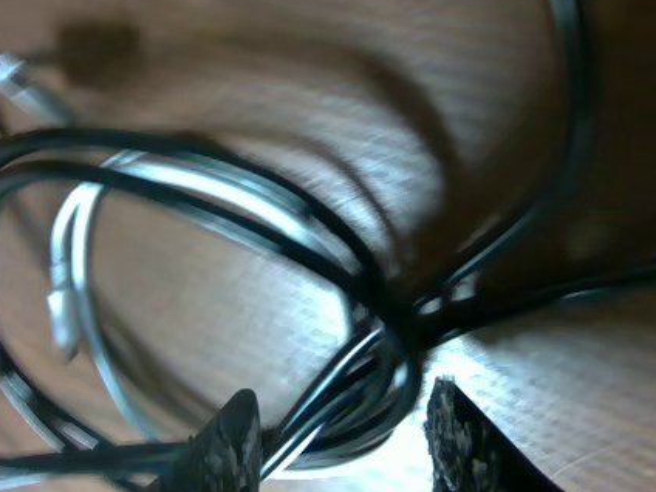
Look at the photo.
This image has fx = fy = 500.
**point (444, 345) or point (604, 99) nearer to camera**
point (604, 99)

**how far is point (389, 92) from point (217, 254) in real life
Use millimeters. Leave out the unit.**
59

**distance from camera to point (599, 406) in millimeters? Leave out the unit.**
99

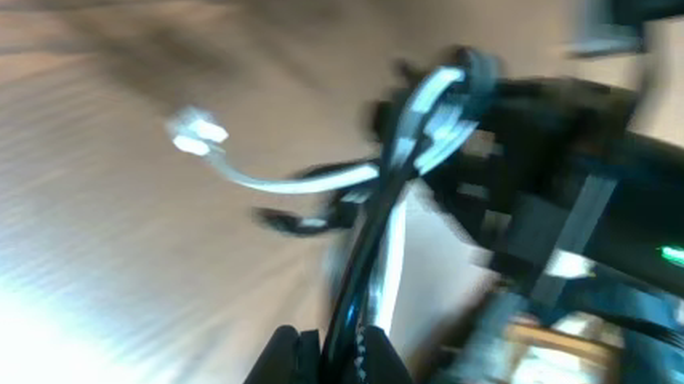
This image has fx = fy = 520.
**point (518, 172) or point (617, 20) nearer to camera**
point (617, 20)

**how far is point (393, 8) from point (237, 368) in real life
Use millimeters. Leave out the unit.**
301

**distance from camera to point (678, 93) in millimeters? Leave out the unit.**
765

